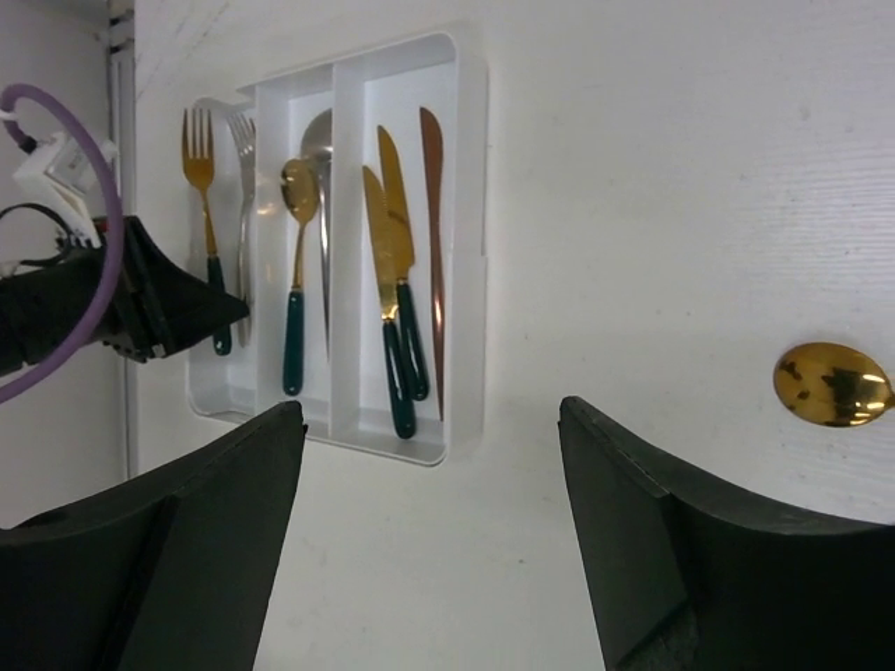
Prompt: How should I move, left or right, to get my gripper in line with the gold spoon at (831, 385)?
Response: right

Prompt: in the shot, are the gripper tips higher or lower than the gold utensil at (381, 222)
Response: lower

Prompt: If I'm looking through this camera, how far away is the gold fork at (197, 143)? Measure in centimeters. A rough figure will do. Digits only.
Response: 47

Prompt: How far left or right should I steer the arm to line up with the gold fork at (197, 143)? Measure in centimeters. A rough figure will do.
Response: 21 to the left

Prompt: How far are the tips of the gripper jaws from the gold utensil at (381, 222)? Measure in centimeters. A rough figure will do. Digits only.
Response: 27

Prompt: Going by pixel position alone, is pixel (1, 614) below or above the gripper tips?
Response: below

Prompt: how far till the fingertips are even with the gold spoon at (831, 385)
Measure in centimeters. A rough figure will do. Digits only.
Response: 7

